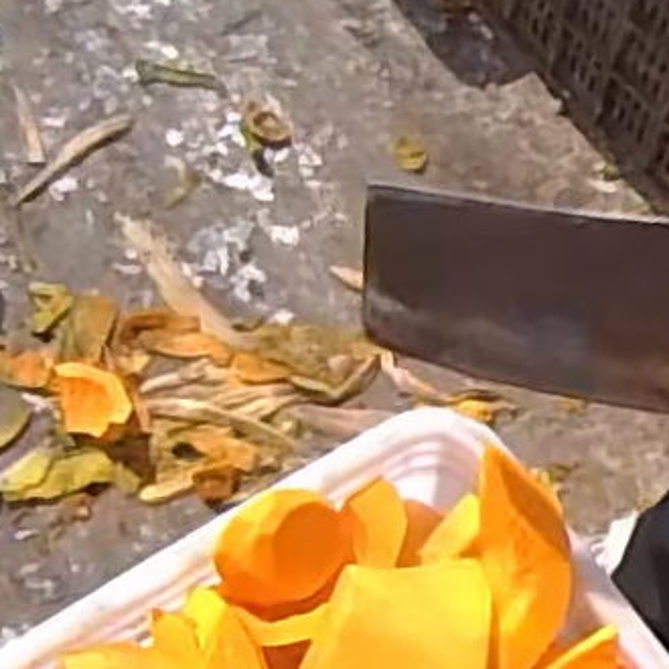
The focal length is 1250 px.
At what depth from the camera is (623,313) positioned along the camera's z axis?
492 mm

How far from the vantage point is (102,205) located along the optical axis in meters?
1.307

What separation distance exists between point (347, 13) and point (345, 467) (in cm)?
93.5

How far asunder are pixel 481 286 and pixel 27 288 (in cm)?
82.7

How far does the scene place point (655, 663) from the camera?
553mm

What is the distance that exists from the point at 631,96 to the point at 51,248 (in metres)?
0.612

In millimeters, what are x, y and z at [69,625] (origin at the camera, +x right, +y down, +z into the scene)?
(-120, 132, 560)

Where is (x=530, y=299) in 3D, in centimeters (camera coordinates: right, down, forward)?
(7.9, -1.4, 50.5)

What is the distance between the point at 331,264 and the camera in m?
1.283

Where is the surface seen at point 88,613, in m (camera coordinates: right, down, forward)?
(-0.113, 0.128, 0.563)

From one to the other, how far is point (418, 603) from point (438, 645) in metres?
0.025

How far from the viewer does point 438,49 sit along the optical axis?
1.438 metres

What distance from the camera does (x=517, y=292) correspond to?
1.661ft

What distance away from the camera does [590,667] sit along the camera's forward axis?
1.738 ft

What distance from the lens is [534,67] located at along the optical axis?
140.9 cm

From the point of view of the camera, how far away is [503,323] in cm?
51.4
